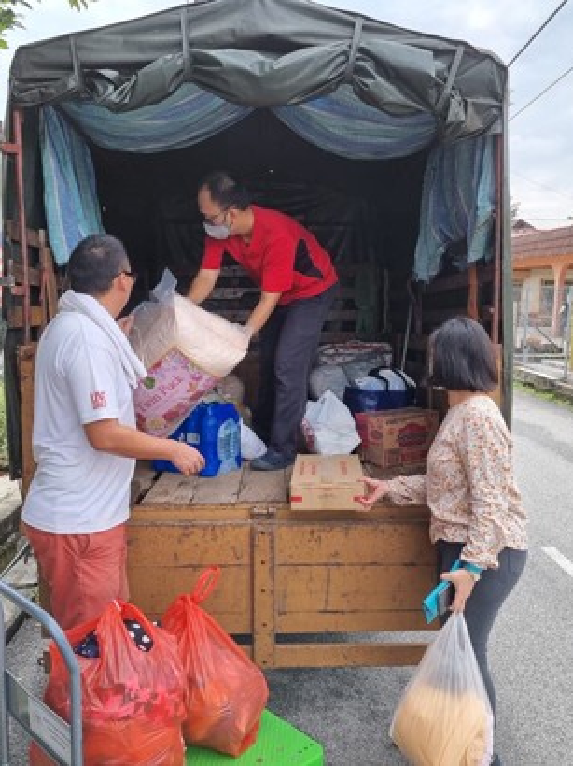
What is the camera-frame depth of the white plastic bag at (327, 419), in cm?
369.3
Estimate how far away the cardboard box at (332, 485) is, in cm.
281.1
